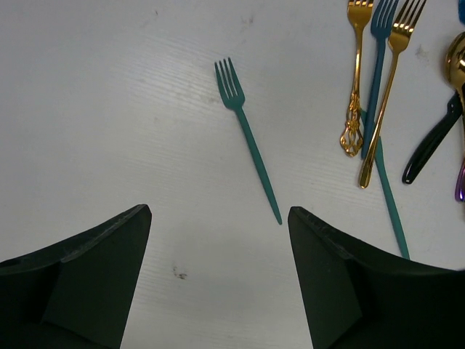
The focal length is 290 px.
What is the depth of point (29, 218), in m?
0.278
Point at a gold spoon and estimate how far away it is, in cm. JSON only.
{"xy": [453, 67], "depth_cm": 29.9}
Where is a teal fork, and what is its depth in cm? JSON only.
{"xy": [231, 92], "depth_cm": 29.1}
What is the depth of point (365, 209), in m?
0.313
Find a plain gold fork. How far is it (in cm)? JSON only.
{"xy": [409, 14], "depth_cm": 30.1}
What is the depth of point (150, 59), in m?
0.281
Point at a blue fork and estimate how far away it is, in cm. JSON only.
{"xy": [383, 16], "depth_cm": 29.9}
